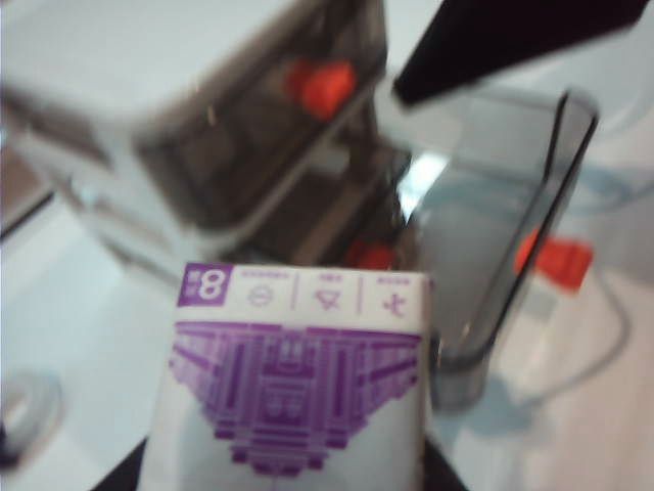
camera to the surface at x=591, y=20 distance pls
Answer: approx. 6.8 inches
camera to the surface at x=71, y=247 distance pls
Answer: approx. 13.6 inches
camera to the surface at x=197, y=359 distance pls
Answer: approx. 3.4 inches
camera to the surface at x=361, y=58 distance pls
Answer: approx. 8.2 inches
